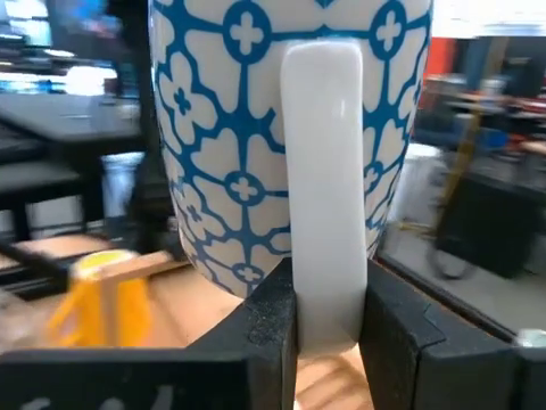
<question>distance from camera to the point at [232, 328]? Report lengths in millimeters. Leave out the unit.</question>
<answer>65</answer>
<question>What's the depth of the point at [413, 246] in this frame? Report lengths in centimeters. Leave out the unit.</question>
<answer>280.3</answer>
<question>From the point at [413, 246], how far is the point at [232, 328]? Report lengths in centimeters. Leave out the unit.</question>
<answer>296.8</answer>
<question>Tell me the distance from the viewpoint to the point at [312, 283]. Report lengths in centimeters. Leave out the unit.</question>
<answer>7.9</answer>
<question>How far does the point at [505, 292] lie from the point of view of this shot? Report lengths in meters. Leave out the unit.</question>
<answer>2.259</answer>
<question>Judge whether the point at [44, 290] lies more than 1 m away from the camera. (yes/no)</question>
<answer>No.</answer>
